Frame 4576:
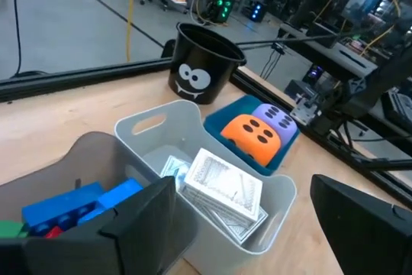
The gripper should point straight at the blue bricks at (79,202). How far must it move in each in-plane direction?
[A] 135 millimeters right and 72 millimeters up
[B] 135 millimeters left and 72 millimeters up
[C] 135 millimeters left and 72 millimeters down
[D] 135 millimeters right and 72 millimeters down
C

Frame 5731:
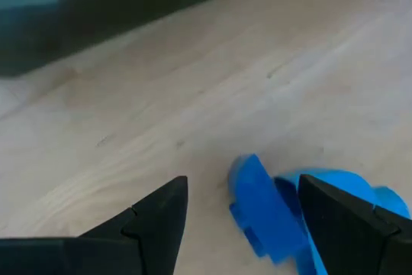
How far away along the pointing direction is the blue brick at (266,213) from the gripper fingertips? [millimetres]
7 millimeters.

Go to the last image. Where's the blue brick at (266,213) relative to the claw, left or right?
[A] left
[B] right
B

